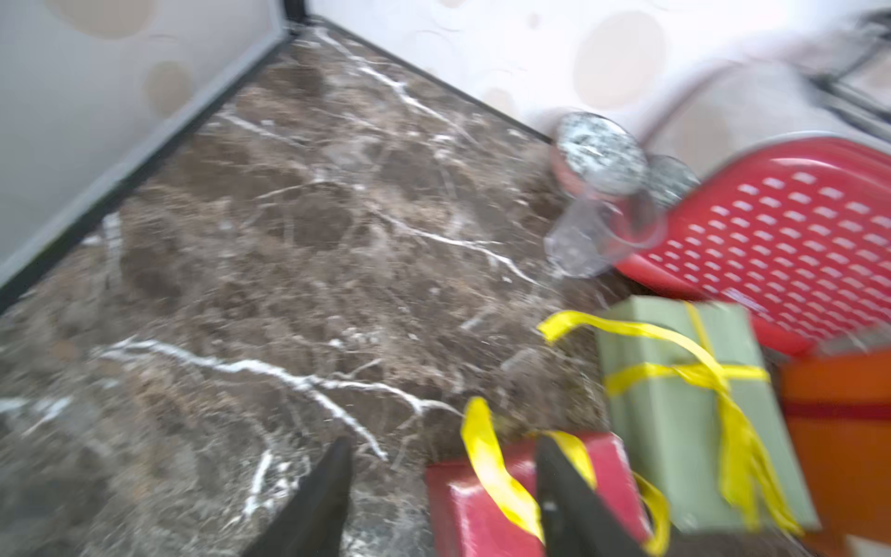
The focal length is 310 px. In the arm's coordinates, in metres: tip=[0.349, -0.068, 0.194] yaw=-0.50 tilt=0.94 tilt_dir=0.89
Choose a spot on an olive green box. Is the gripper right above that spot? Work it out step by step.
Olive green box: pixel (650, 435)
Spot straight below the gripper: (386, 444)
Gap right in the image ≈ 0.208 m
Gap up in the image ≈ 0.007 m
Image right, in the arm's axes = (cos(yaw), sin(yaw)) = (cos(-0.50), sin(-0.50)) = (0.878, -0.479)
Image up, in the arm's axes = (-sin(yaw), cos(yaw)) = (0.479, 0.878)
Move = gap right × image right + gap up × image up = 0.208 × (0.878, -0.479) + 0.007 × (0.479, 0.878) = (0.186, -0.093) m
New position = tip + move = (0.349, -0.068) + (0.186, -0.093) = (0.535, -0.161) m
Length of the move = √(0.186² + (-0.093)²) = 0.208 m
Lined up (within 0.02 m)? 0.208 ≥ 0.02, so no
